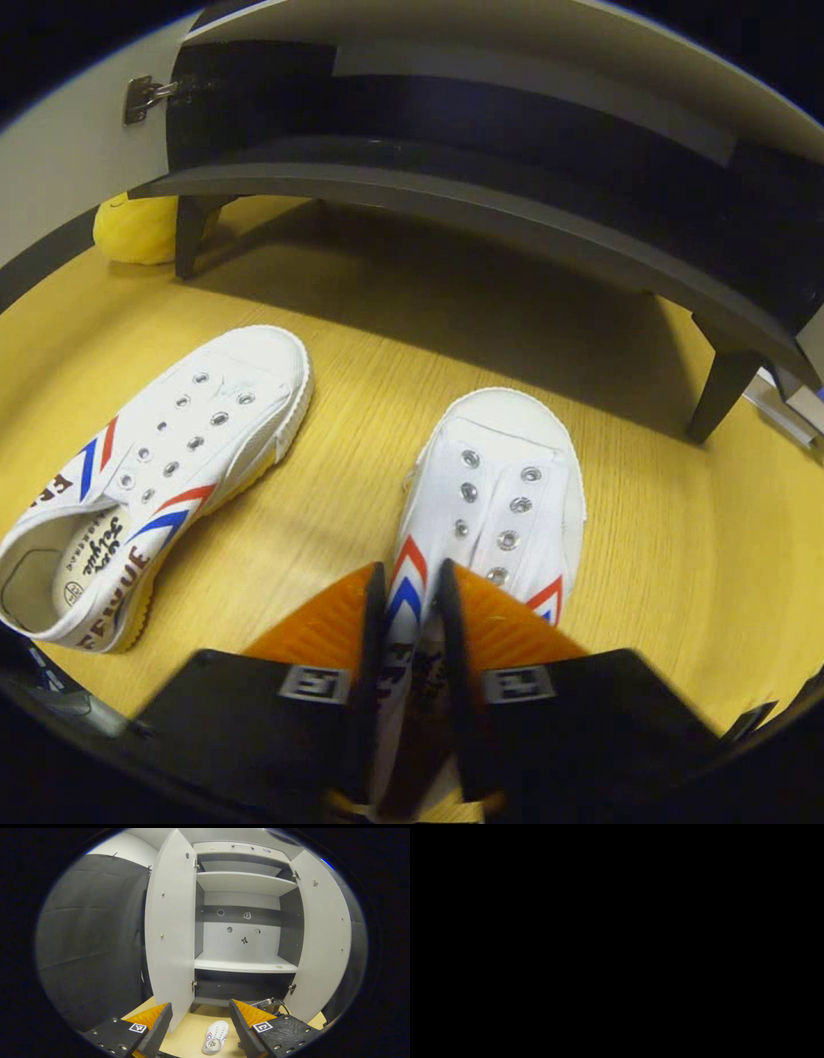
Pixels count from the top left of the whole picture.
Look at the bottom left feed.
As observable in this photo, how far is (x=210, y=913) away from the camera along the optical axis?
2.129ft

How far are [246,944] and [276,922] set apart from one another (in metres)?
0.26

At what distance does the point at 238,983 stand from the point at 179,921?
1.750 feet

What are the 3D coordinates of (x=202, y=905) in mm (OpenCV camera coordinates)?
(-10, -252, 611)

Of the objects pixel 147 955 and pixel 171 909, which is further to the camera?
pixel 171 909

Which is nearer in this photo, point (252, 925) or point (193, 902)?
point (193, 902)

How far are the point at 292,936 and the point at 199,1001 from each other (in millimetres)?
588

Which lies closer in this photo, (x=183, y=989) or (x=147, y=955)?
(x=147, y=955)

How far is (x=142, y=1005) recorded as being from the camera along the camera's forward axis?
518mm

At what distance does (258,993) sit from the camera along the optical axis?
1.575 ft

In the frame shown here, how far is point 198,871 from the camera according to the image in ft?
1.43

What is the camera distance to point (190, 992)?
42.8cm

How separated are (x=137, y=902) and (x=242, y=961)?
0.97m

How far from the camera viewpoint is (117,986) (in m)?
0.69

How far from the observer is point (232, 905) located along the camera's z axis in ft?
2.03

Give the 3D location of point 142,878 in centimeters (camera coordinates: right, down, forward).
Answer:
(-64.1, -79.5, 85.1)

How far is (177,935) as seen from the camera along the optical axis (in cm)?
29.7
